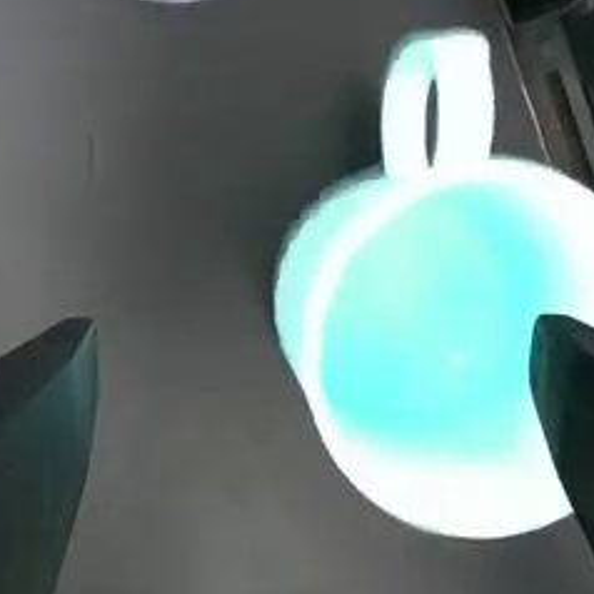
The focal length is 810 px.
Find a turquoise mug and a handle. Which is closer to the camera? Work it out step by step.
Turquoise mug: at (452, 245), depth ≈ 27.7 cm
Handle: at (443, 58), depth ≈ 20.2 cm
Comparison: 20.2 < 27.7
Closer: handle
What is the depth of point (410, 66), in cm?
23.3
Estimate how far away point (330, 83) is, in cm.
27.7
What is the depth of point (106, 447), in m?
0.277
